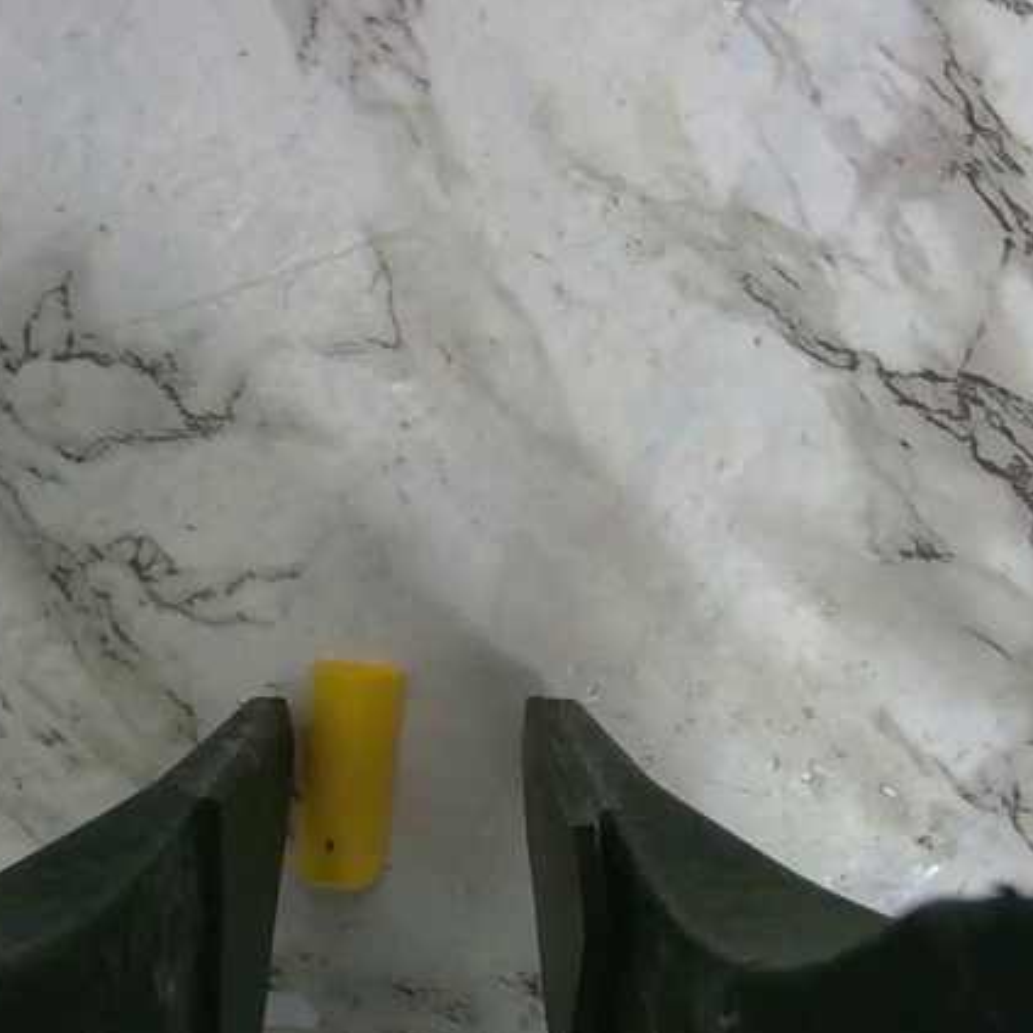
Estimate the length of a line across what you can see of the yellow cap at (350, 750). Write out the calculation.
Real span ≈ 3.3 cm
Edge pixels: (336, 890), (359, 662)
Apparent span = √((359 − 336)² + (890 − 662)²) = 229 px
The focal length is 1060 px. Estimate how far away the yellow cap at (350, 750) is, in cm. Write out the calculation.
Depth = focal length × real span ÷ apparent span = 1060 × 3.3 ÷ 229 = 15.3 cm
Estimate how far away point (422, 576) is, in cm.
15.3
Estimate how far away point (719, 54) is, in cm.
15.0
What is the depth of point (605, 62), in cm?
14.9
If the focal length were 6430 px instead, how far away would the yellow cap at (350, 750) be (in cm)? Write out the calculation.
Depth = focal length × real span ÷ apparent span = 6430 × 3.3 ÷ 229 = 92.7 cm
